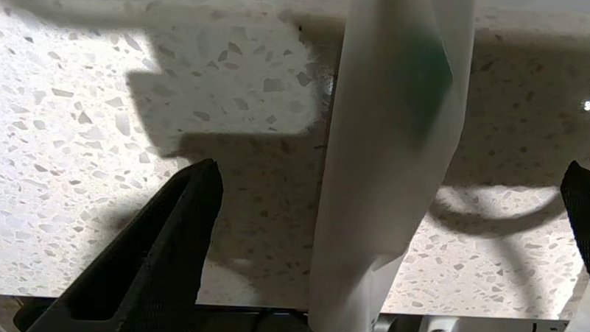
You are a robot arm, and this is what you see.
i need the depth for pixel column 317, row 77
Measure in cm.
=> 11.5 centimetres
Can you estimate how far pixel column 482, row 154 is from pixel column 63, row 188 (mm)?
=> 123 millimetres
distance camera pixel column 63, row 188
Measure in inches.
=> 6.0 inches
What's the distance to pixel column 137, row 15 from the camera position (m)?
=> 0.110 metres
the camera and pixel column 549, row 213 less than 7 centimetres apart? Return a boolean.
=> False
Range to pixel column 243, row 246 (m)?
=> 0.164 metres
